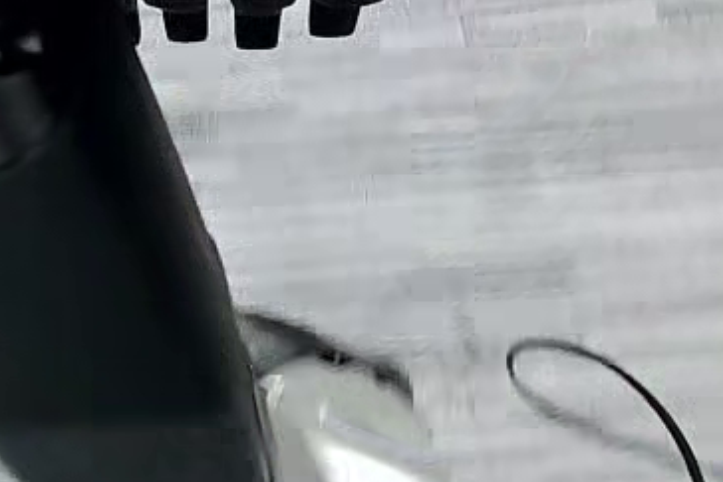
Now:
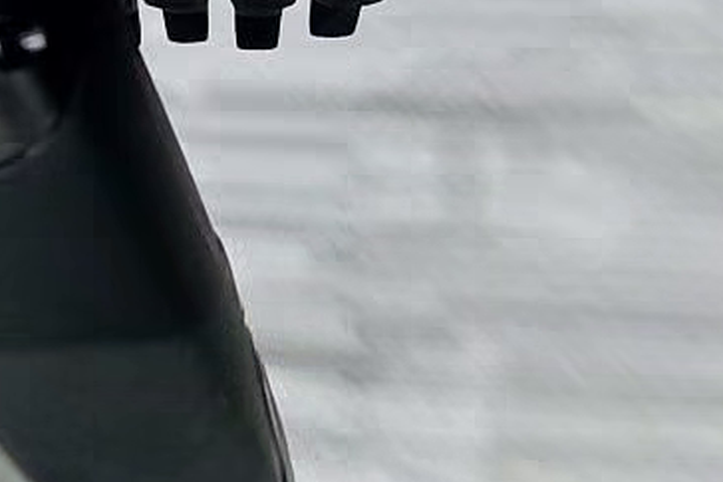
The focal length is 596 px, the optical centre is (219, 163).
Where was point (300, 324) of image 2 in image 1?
out of view
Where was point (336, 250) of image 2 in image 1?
hidden
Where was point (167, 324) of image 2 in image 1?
on the gripper
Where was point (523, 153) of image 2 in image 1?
[208, 209]
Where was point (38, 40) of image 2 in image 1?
on the gripper
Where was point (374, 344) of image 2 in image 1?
hidden
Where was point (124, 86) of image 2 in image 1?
on the gripper
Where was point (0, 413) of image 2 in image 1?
on the gripper
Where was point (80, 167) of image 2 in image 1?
on the gripper
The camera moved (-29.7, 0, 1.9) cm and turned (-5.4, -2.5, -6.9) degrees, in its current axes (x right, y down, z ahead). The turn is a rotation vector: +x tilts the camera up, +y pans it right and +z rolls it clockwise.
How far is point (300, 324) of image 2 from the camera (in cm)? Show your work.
Same point in image 1: out of view, so can't triangulate
Estimated depth ~ 59.7 cm
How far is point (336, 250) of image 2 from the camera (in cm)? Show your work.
Same point in image 1: hidden, so can't triangulate
Estimated depth ~ 60.5 cm
